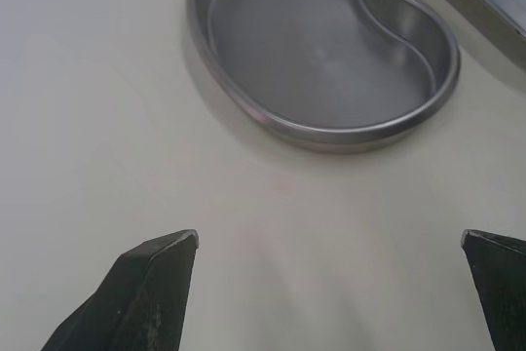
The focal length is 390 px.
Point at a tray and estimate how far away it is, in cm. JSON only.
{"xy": [333, 58], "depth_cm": 21.1}
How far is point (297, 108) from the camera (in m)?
0.196
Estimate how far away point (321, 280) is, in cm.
15.9
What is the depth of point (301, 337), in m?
0.150
